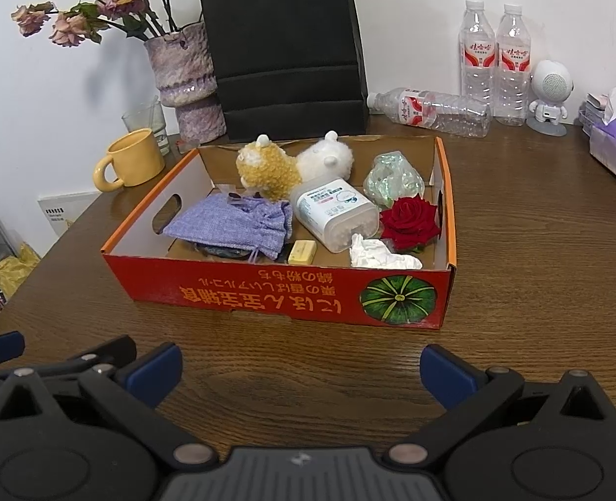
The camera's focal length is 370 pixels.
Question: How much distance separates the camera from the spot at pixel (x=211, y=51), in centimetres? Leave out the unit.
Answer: 55.9

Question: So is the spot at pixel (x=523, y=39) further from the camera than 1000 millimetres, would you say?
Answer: No

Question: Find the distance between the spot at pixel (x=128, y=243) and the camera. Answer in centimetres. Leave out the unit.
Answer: 36.9

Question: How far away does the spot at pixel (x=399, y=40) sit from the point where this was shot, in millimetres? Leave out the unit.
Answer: 580

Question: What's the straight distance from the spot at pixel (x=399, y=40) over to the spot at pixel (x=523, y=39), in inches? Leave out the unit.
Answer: 9.0

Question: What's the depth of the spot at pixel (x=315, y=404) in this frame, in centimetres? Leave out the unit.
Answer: 25.8

